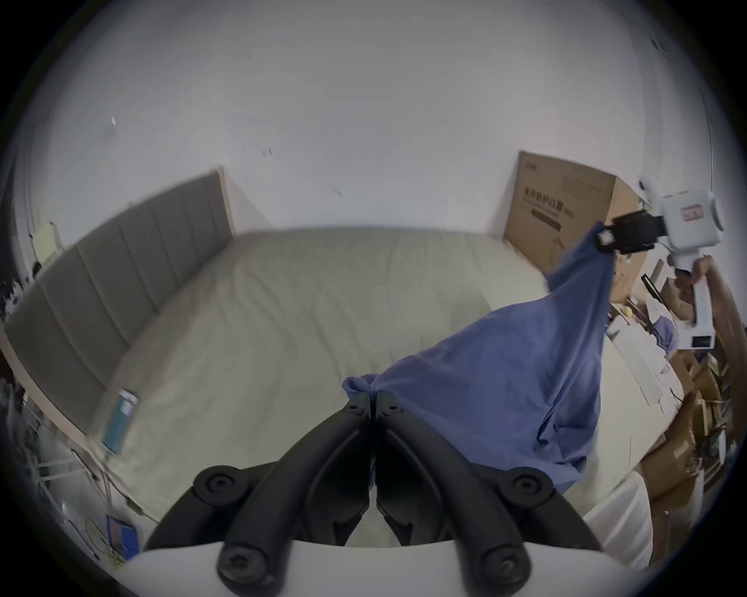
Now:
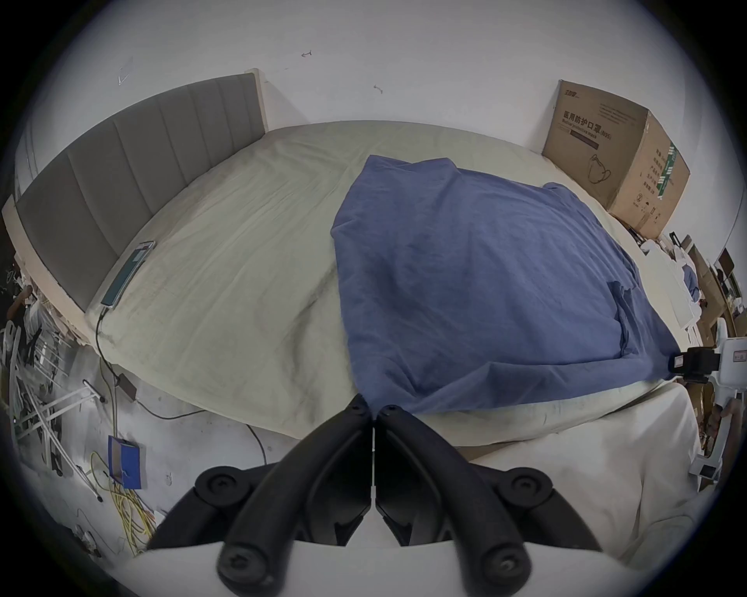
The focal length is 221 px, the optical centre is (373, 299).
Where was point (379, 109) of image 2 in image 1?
[339, 213]
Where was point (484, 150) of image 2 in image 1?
[439, 264]
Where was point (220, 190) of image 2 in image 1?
[183, 342]
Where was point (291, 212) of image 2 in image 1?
[242, 405]
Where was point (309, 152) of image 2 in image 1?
[262, 297]
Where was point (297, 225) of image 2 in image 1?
[248, 424]
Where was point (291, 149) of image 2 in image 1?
[247, 286]
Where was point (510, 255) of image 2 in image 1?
hidden
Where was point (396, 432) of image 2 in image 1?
on the gripper
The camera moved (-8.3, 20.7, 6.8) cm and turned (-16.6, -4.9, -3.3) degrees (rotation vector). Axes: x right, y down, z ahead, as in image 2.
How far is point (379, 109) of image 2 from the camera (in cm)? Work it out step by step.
Match in image 1: (339, 213)
Lens distortion: too large to triangulate
Depth ≈ 80.6 cm
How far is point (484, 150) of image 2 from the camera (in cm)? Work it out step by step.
Match in image 1: (439, 264)
Lens distortion: too large to triangulate
Depth ≈ 59.2 cm
